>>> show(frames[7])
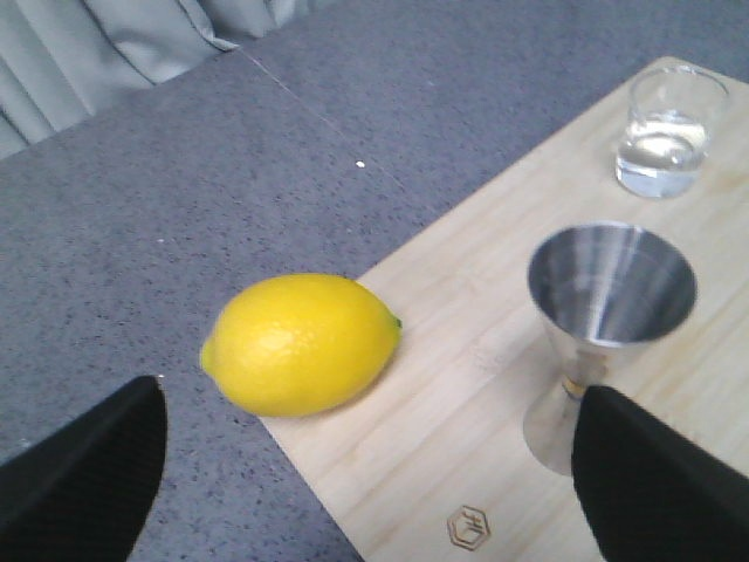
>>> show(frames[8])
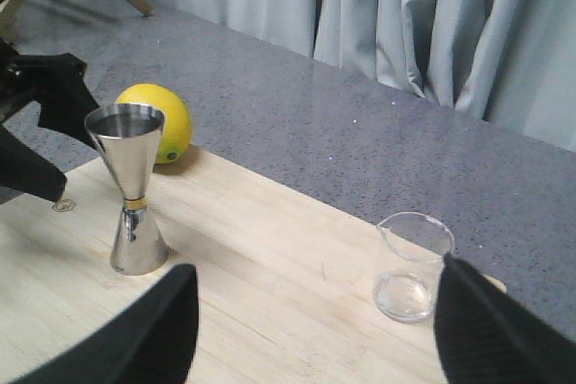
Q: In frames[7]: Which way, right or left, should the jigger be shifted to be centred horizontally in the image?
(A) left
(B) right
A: (A) left
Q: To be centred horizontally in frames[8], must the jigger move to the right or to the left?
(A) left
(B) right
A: (B) right
